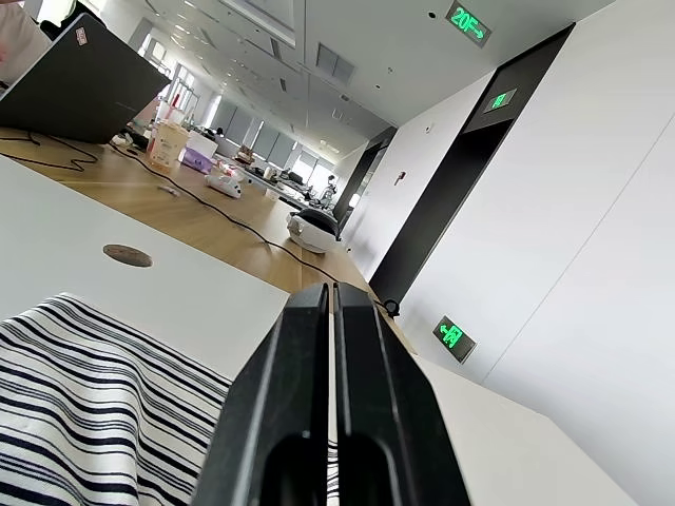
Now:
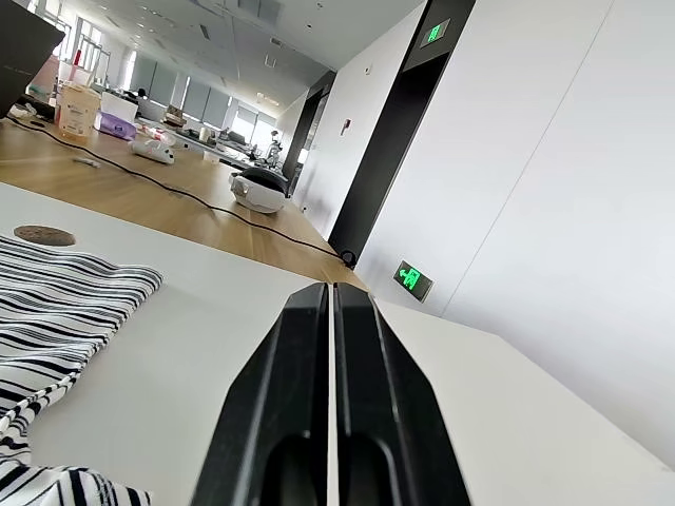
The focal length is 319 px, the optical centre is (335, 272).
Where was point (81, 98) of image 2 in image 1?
[173, 135]
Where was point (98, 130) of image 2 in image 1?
[181, 162]
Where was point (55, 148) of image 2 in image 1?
[144, 175]
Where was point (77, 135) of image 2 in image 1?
[163, 165]
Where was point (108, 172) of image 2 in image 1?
[184, 201]
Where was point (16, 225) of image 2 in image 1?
[106, 243]
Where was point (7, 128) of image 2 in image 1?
[107, 153]
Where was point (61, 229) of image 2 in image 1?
[142, 250]
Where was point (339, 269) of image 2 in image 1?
hidden
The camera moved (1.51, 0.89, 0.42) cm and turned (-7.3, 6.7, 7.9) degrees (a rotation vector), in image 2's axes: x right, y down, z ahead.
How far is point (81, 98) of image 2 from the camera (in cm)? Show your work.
Match in image 1: (173, 135)
Lens distortion: small
Corrected for the turn = (173, 135) rotated by (7.3, -6.7, -7.9) degrees = (87, 101)
Parallax in x = 87 - 81 = 6 px, too small to triangulate
Depth by eye ~ 78.9 cm
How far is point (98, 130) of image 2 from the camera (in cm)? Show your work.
Match in image 1: (181, 162)
Lens distortion: small
Corrected for the turn = (181, 162) rotated by (7.3, -6.7, -7.9) degrees = (103, 133)
Parallax in x = 103 - 98 = 5 px, too small to triangulate
Depth by eye ~ 101.5 cm
